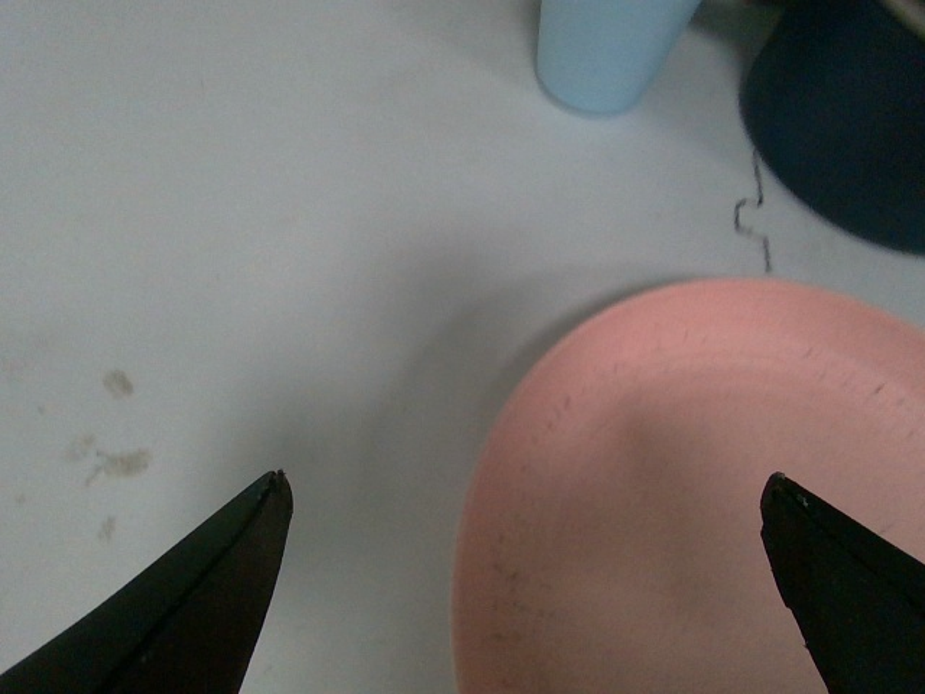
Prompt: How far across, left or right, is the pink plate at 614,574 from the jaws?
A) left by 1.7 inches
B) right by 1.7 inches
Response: B

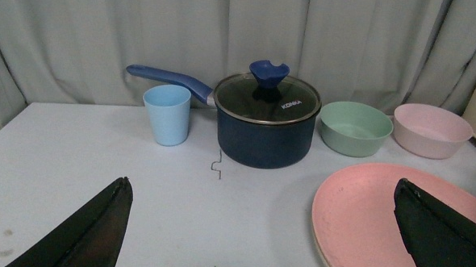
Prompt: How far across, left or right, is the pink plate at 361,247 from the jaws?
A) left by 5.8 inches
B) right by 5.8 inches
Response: B

